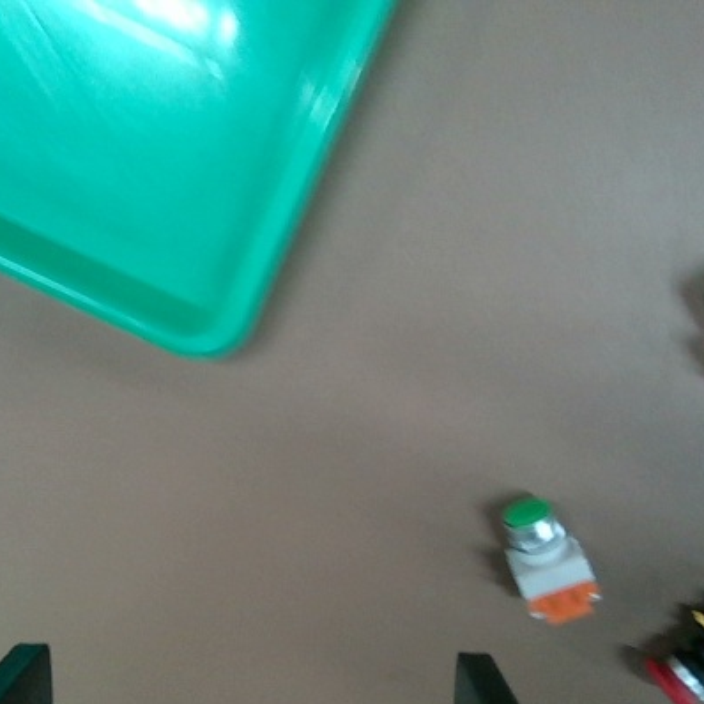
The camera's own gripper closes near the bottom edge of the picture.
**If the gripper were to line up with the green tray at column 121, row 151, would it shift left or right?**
left

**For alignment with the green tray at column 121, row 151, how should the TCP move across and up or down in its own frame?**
7.5 centimeters to the left, 18.2 centimeters up

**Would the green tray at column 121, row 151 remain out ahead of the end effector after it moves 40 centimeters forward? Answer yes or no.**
No

